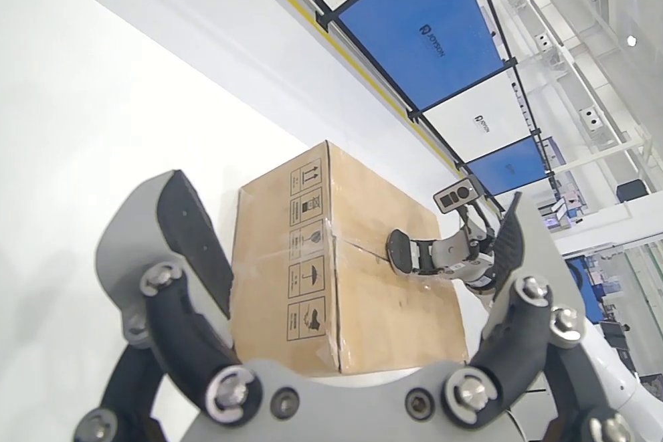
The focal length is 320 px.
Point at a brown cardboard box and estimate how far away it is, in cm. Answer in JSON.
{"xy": [320, 302], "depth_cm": 28.9}
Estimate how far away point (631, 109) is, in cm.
528.7
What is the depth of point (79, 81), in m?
0.33
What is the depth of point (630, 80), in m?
5.30
